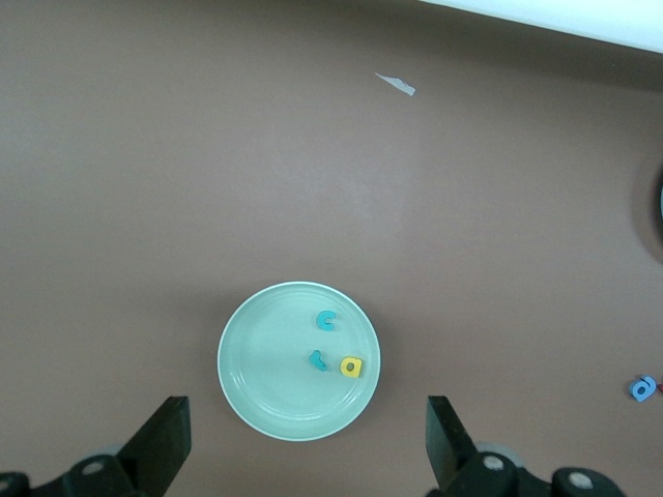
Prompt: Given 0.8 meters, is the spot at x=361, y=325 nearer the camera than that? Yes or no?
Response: Yes.

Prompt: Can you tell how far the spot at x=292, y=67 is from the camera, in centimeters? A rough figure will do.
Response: 50

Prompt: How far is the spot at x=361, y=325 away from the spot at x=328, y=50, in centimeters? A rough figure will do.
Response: 35

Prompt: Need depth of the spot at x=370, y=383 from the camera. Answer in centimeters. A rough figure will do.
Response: 50

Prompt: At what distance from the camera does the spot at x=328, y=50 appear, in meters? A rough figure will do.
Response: 0.50

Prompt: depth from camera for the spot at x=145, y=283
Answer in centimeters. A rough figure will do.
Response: 50

